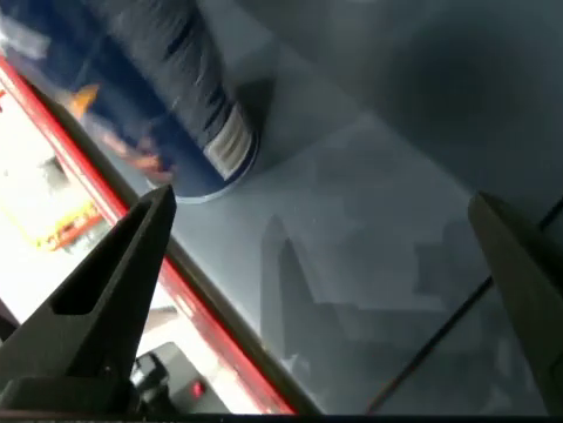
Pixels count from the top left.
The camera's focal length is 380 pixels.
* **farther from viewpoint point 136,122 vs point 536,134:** Point 536,134
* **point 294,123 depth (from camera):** 9.0 in
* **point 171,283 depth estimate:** 8.2 in
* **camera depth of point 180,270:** 8.4 in
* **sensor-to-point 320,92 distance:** 9.2 in
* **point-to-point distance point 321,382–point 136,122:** 5.5 in
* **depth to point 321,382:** 7.2 in
